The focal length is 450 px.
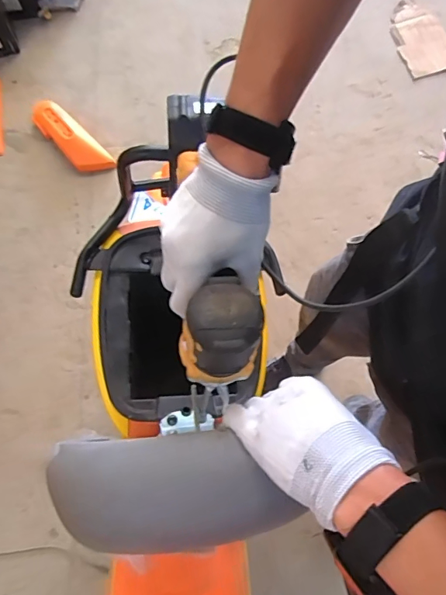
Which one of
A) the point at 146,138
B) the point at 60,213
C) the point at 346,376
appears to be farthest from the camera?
the point at 146,138

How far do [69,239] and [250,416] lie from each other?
1247 mm

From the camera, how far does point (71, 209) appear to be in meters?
1.483

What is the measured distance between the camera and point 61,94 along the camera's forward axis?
1633 mm

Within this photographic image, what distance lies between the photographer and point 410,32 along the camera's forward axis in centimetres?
166.1

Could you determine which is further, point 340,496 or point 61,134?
point 61,134

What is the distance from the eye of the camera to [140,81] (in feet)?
5.574

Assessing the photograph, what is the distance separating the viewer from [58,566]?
3.703 feet

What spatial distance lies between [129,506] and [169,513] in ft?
0.096

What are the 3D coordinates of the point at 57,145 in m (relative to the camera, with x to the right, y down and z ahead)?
(-0.555, -0.515, 1.564)

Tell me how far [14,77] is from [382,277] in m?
1.697

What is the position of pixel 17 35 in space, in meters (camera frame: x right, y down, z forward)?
(-0.743, -0.956, 1.698)

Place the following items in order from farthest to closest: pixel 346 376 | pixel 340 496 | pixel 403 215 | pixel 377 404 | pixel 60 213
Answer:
1. pixel 60 213
2. pixel 346 376
3. pixel 377 404
4. pixel 403 215
5. pixel 340 496

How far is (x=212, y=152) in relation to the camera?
33.6 centimetres

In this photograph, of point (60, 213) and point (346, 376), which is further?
point (60, 213)

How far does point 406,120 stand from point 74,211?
117.7 centimetres

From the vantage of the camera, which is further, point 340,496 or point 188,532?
point 188,532

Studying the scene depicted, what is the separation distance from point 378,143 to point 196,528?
59.14 inches

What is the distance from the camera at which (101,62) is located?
1.703m

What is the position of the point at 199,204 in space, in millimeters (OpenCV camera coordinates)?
(-16, -70, 341)

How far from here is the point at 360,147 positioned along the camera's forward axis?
4.981 feet

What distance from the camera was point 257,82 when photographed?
0.307 m

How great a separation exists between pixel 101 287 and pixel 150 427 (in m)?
0.228
